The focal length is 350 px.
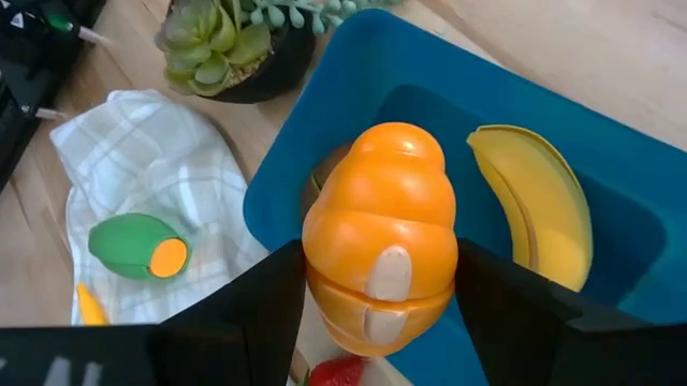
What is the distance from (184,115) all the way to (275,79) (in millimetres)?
106

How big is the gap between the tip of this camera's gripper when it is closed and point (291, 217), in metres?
0.10

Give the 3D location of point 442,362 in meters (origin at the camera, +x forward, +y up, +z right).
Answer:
(0.167, -0.082, 0.044)

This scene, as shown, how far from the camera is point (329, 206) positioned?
0.09 metres

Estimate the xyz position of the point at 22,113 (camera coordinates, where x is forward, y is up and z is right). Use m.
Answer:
(0.375, 0.087, -0.356)

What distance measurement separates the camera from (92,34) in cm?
35.8

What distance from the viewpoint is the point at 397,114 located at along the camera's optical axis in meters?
0.22

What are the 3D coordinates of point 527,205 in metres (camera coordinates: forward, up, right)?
(0.158, -0.005, 0.081)

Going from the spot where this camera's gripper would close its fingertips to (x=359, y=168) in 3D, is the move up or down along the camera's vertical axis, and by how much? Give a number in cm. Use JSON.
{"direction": "up", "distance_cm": 2.5}

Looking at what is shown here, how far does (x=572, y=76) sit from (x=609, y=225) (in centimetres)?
7.9

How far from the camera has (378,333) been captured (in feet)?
0.29

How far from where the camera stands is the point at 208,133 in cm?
27.1

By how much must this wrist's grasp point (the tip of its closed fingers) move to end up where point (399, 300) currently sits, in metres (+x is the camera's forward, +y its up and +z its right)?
(-0.024, -0.008, 0.001)

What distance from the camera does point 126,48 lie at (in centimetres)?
34.5

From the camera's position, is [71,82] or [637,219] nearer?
[637,219]

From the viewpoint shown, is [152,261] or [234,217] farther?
[234,217]

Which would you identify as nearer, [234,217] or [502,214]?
[502,214]

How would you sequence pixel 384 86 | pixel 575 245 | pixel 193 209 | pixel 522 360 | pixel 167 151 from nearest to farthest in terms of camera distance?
pixel 522 360, pixel 575 245, pixel 384 86, pixel 193 209, pixel 167 151

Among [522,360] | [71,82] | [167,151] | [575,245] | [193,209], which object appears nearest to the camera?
[522,360]

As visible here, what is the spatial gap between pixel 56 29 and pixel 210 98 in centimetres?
28.3

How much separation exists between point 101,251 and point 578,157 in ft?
0.99

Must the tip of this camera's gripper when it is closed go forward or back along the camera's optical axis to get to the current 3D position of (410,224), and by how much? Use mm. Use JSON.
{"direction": "back", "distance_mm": 24}

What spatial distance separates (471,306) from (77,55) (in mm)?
472

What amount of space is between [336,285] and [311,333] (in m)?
0.17

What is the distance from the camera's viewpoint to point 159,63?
1.057 feet

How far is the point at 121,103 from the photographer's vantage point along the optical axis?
27.5 centimetres

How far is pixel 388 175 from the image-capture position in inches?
3.42
